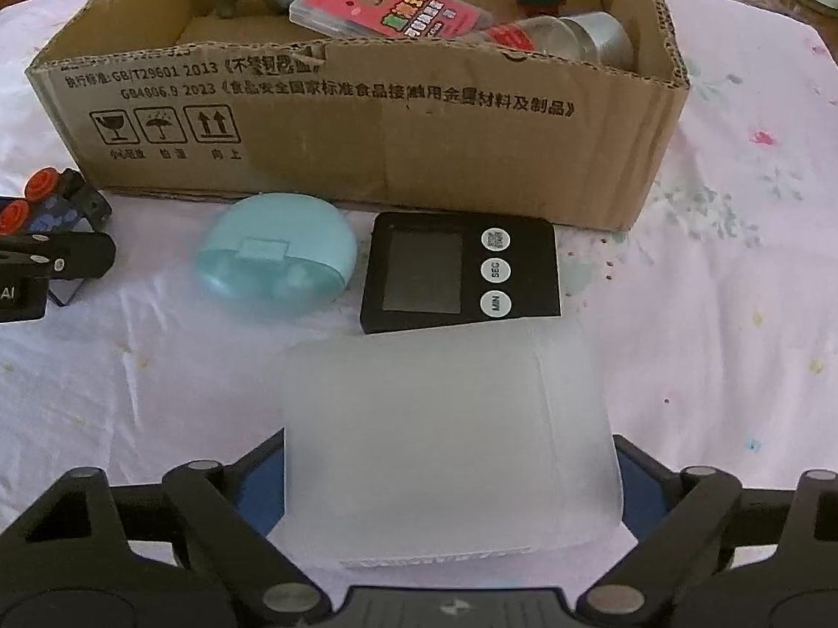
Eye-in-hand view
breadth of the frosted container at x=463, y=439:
75 mm.
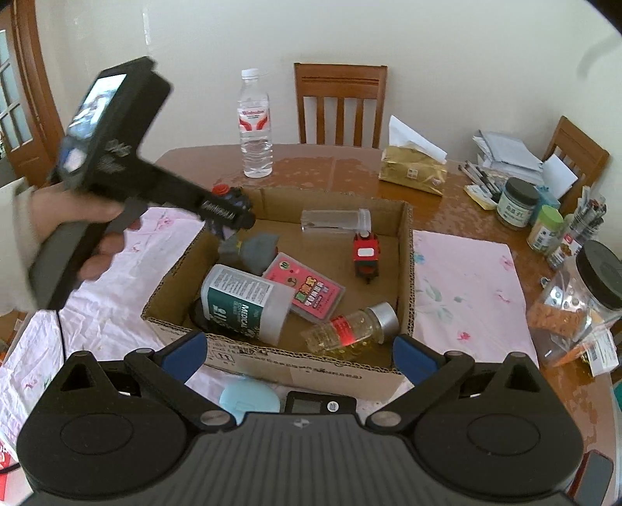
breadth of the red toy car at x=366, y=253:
29 mm.
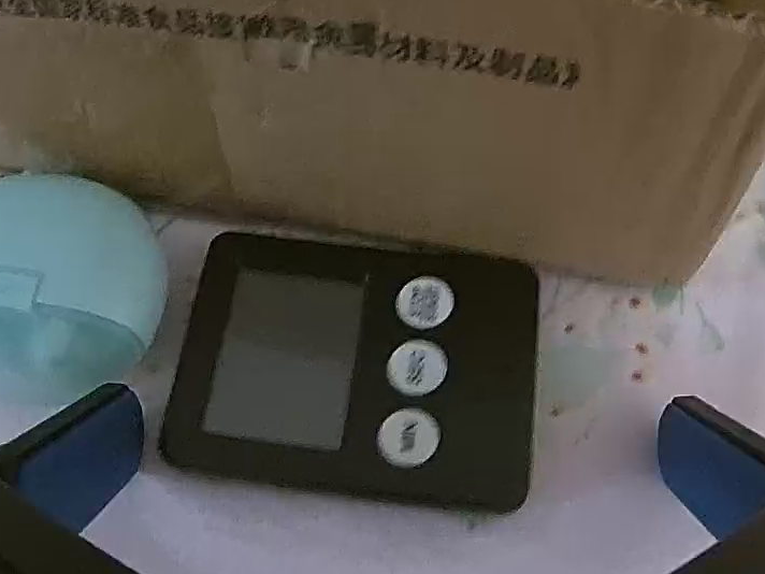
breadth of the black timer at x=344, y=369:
68 mm.
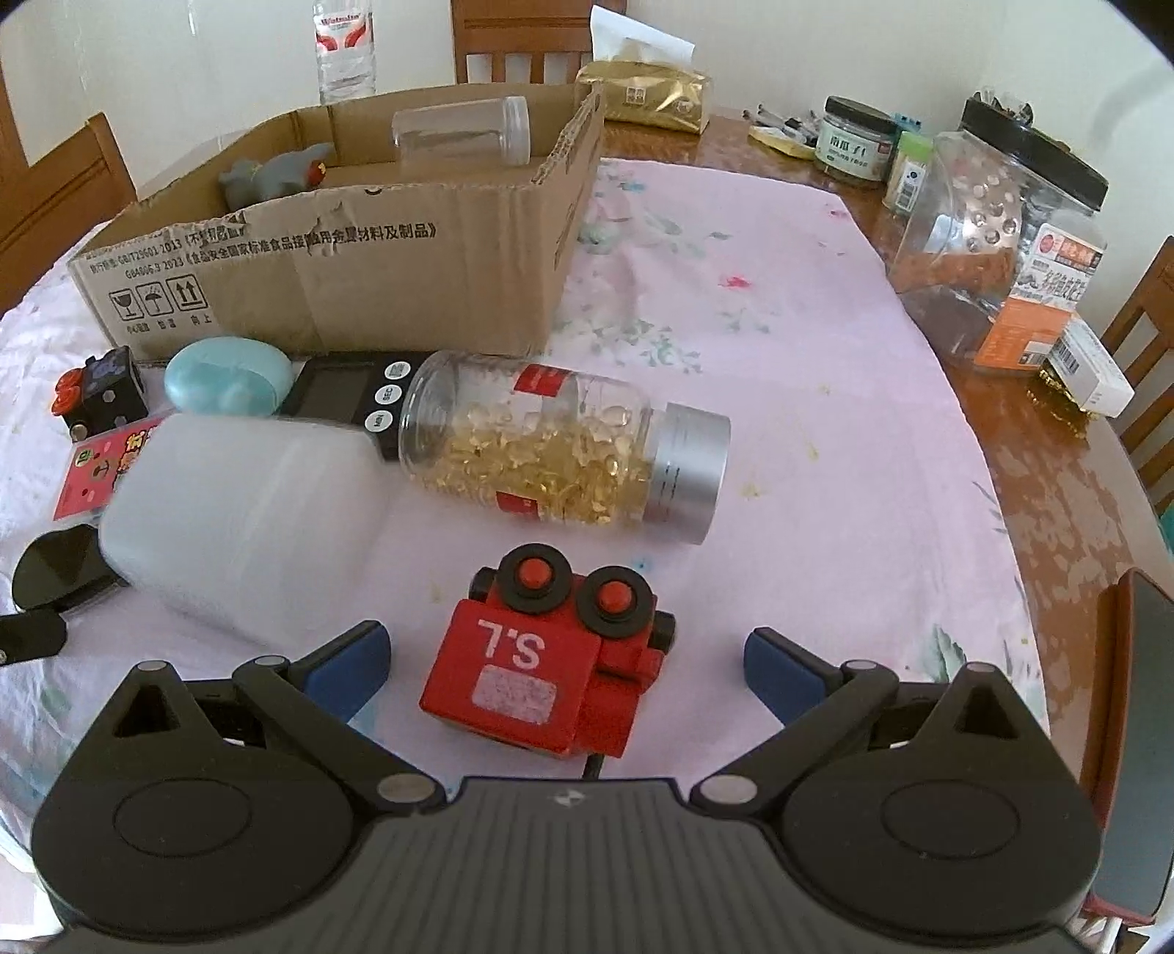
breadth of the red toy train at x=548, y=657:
50 mm.
